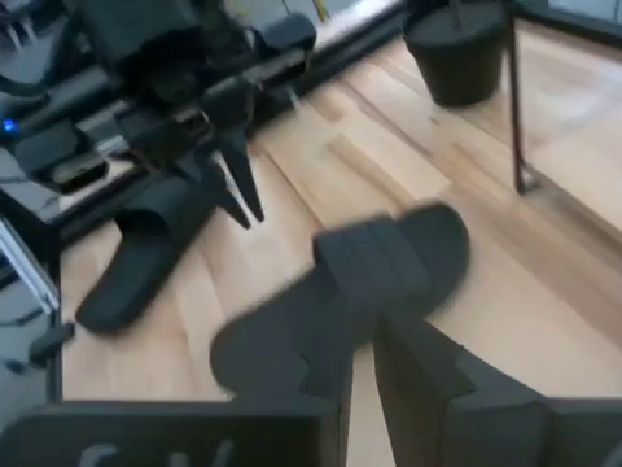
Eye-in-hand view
Between point 198,62 and point 338,161, the one closer to the camera is point 198,62.
Point 446,424 sits 0.061 m from the camera.
By my estimate, point 117,193 is 0.644 m from the camera.
The picture puts point 219,231 at a depth of 0.526 m.
Between point 138,353 and point 106,196, the nearer to the camera turns out to be point 138,353.
The straight-line distance between point 446,424 and point 138,353 is 0.452 m.
